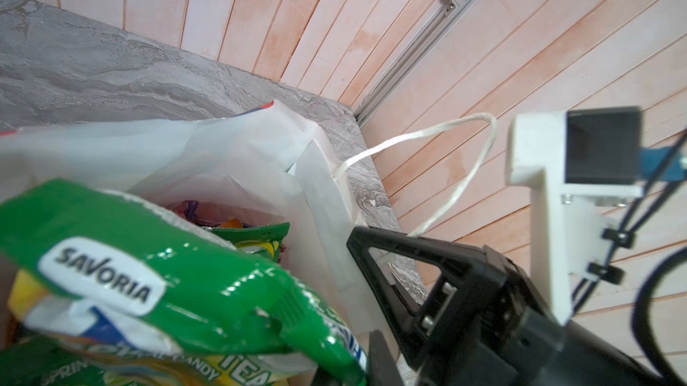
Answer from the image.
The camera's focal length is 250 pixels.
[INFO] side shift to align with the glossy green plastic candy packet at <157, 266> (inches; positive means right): -2
